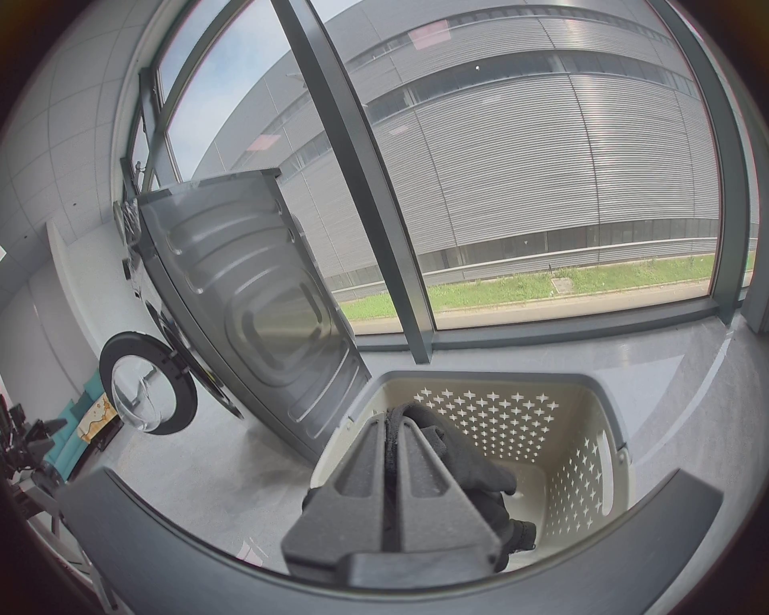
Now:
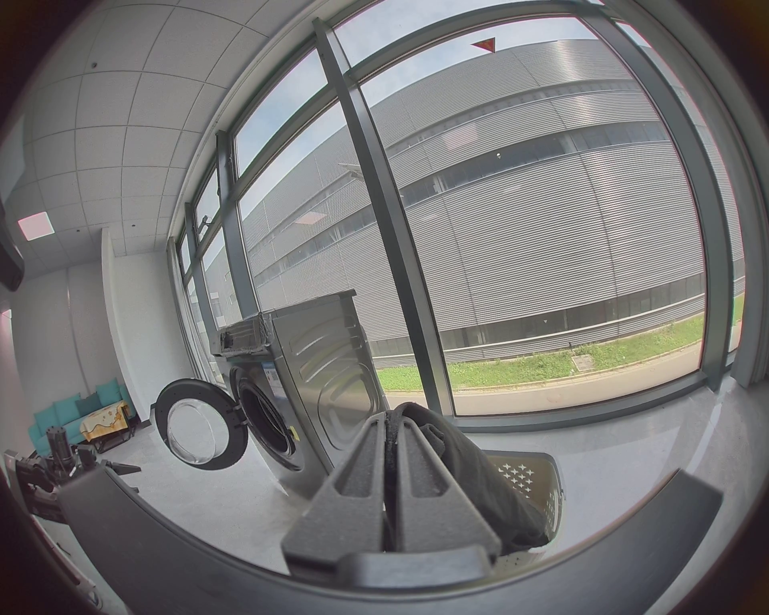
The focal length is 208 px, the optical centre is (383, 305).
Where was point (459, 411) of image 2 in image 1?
[440, 326]
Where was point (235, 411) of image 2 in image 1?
[171, 359]
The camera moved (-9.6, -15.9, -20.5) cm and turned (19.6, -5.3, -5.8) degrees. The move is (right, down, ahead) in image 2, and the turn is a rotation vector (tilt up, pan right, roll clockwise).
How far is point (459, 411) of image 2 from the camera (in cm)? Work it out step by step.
Same point in image 1: (440, 326)
Lens distortion: too large to triangulate
Estimated depth ≈ 98.0 cm
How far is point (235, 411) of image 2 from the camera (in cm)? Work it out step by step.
Same point in image 1: (171, 359)
Lens distortion: too large to triangulate
Estimated depth ≈ 71.2 cm
